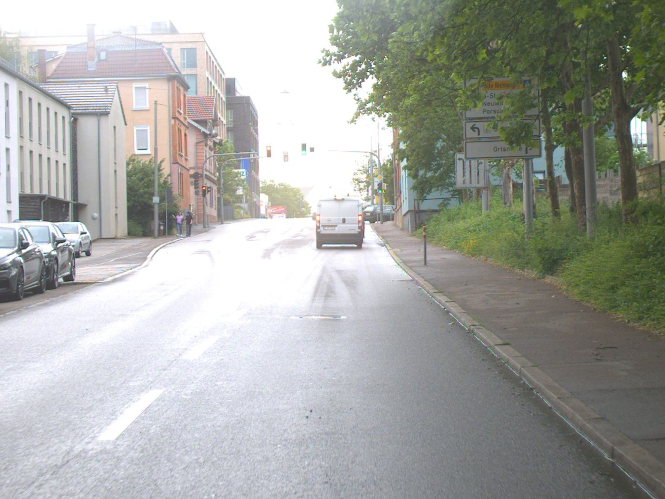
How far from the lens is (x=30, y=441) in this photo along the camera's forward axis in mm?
10760

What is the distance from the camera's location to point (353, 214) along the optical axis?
69893 millimetres

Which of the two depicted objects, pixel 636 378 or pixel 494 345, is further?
pixel 494 345

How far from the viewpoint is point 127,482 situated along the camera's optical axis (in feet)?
30.1

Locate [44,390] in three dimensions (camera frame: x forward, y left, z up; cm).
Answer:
(1388, 247, -120)

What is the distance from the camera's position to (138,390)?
13.8m

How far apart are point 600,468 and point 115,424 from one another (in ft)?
12.1

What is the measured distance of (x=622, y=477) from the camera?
952 centimetres

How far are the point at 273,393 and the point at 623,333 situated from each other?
20.0 feet

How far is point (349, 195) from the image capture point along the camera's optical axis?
69.9 metres

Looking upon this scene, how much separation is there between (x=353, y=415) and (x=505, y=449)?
2139 mm

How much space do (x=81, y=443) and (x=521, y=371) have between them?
606cm

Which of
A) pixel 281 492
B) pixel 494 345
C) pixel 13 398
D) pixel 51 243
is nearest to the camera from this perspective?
pixel 281 492

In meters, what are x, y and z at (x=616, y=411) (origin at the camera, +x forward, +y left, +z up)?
(11.64, -2.06, -1.17)

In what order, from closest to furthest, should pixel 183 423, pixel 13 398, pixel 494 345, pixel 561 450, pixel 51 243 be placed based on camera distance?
pixel 561 450, pixel 183 423, pixel 13 398, pixel 494 345, pixel 51 243

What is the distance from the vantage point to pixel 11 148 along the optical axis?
66.0 meters

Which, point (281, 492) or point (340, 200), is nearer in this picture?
point (281, 492)

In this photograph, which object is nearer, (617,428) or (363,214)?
(617,428)

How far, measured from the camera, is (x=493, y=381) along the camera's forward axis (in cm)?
1474

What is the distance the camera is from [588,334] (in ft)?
61.2

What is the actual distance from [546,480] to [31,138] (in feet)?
206

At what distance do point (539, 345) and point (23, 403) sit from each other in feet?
21.9

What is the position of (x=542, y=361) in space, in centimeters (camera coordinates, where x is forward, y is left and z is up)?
(1576, -206, -109)
